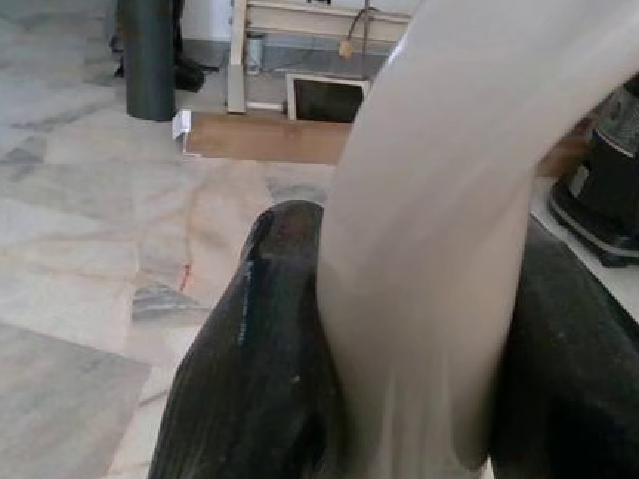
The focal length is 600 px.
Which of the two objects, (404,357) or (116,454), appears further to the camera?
(116,454)

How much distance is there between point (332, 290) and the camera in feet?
0.207

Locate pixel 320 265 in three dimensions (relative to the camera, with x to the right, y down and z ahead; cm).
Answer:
(0.0, 0.3, 6.5)

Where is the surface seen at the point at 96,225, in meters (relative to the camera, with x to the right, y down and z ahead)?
(-0.456, -0.029, 1.209)

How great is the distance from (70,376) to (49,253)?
0.306m

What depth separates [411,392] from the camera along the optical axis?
64 mm

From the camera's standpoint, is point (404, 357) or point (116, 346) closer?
point (404, 357)

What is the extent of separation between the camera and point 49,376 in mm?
909

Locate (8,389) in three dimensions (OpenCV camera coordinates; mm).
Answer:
(-464, 223, 881)

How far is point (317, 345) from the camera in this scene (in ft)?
0.202

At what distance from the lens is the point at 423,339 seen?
2.39 inches

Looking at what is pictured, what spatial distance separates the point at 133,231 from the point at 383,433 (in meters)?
1.207

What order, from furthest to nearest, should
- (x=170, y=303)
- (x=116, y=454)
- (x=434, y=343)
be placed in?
(x=170, y=303), (x=116, y=454), (x=434, y=343)

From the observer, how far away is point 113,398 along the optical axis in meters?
0.896

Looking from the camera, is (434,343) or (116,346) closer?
(434,343)

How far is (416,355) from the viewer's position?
0.203ft

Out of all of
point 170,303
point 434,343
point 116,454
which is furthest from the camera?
point 170,303

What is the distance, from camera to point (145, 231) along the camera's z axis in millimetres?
1216

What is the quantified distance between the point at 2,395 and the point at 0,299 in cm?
20.8

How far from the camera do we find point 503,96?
68mm

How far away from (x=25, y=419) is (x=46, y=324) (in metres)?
0.183
